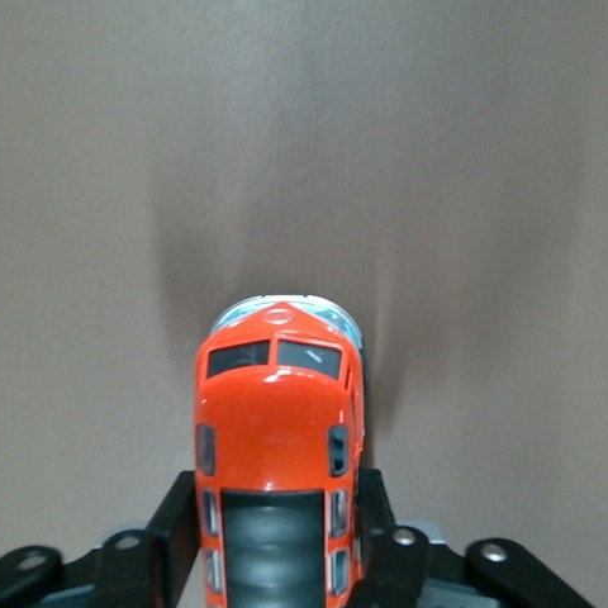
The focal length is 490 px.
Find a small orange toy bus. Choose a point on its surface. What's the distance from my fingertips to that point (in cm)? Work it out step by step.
Where the fingertips would meet: pixel (280, 495), depth ~ 16.4 cm
Small orange toy bus: pixel (280, 357), depth ~ 13.1 cm
Ahead = object depth - fingertip depth = 13.1 - 16.4 = -3.3 cm
Right of the fingertips ~ 0.2 cm
Down from the fingertips ~ -4.9 cm
Total distance = sqrt(ahead**2 + right**2 + down**2) = sqrt((-3.3)**2 + 0.2**2 + (-4.9)**2) = 5.9 cm
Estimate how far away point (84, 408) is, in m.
0.173
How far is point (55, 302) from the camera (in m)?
0.166
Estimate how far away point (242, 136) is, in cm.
15.4
